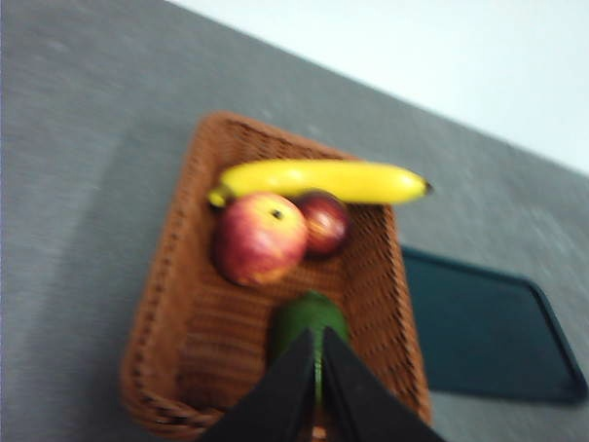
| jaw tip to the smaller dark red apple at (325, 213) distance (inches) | 10.0 |
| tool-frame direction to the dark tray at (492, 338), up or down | down |
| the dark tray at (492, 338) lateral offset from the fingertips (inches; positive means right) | 7.2 |
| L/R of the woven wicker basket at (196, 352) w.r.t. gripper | left |
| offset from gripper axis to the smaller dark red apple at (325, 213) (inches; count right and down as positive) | [0.2, 1.7] |
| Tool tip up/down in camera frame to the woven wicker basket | down |
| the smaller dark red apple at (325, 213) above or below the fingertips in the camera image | above |
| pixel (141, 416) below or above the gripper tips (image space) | below |
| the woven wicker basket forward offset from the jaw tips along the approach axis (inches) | 6.2 |
